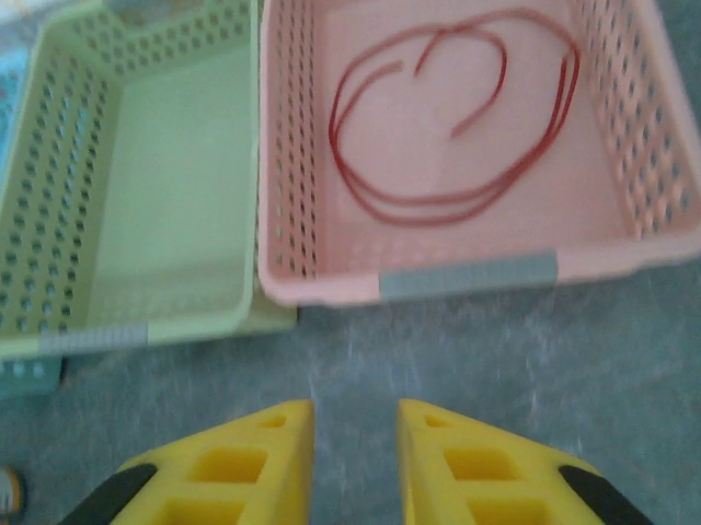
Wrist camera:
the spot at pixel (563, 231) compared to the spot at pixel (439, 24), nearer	spot at pixel (563, 231)
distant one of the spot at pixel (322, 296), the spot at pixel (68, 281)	spot at pixel (68, 281)
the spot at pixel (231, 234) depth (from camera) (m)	0.338
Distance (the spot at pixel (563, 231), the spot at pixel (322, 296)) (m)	0.159
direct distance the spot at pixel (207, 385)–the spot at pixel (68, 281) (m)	0.149
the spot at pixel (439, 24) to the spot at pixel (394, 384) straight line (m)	0.277
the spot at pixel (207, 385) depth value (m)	0.309
